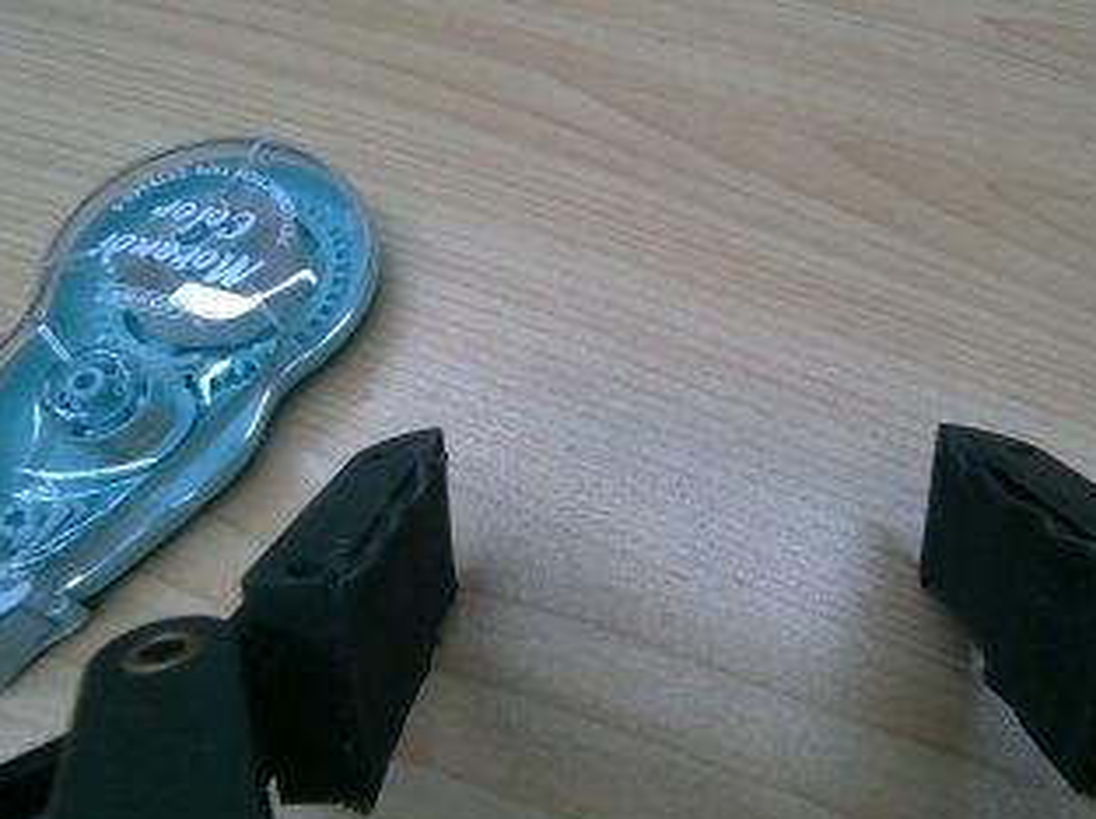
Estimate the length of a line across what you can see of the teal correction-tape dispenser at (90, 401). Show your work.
Real span ≈ 4.0 cm
Opposite edges: (9, 335), (210, 499)
Span in pixels = √((210 − 9)² + (499 − 335)²) = 259 px
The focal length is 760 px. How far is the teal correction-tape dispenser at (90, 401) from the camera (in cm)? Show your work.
Distance = focal length × real span ÷ span in pixels = 760 × 4.0 ÷ 259 = 11.7 cm
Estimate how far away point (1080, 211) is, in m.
0.15
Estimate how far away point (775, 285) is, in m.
0.14
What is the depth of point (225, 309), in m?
0.12
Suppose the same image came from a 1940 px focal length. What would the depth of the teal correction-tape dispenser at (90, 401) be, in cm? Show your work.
Distance = focal length × real span ÷ span in pixels = 1940 × 4.0 ÷ 259 = 30.0 cm
